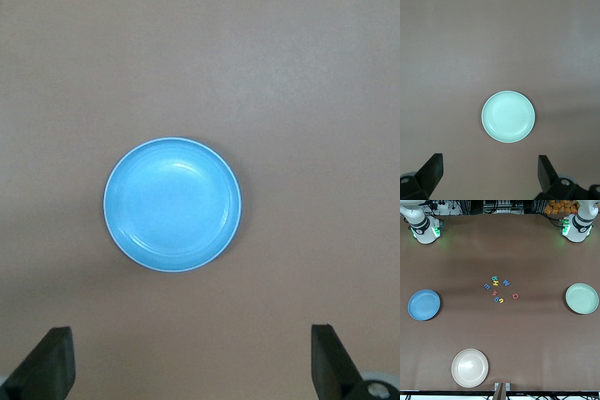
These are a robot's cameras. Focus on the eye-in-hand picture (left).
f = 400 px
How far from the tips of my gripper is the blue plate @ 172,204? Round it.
It measures 0.44 m.
